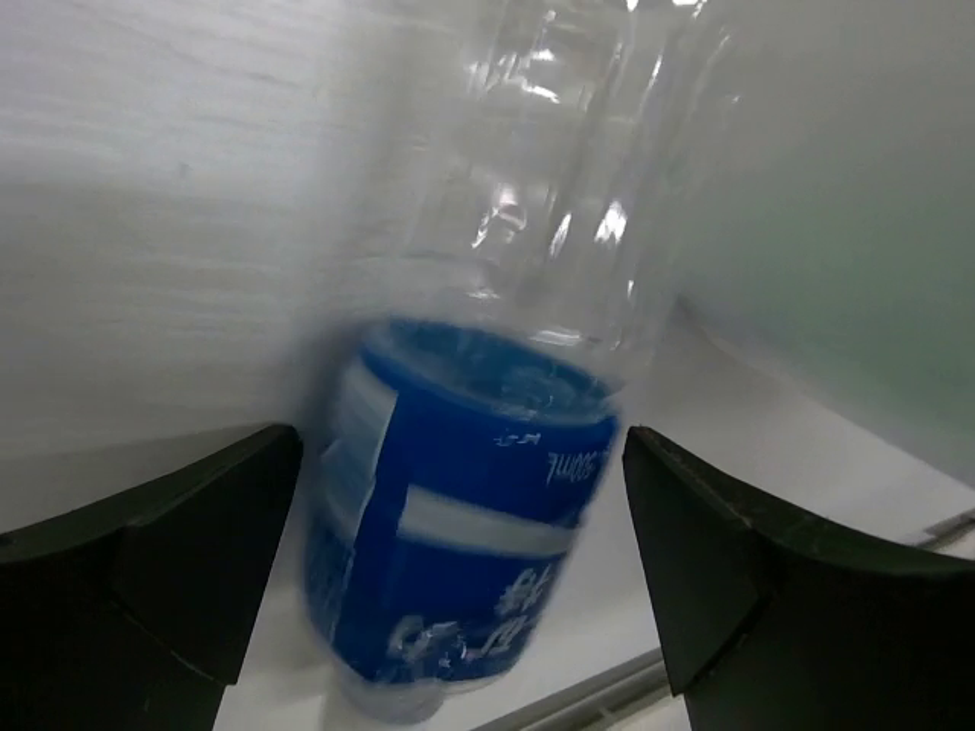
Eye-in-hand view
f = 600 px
Prompt: Suppose you drive the end effector forward by 0.03m. Would you still come up short of the blue-labelled bottle? (Y/N)
Response: Y

Prompt: How far left or right should I steer the arm to line up with the blue-labelled bottle? No need to be exact.
Response: Right 0.02m

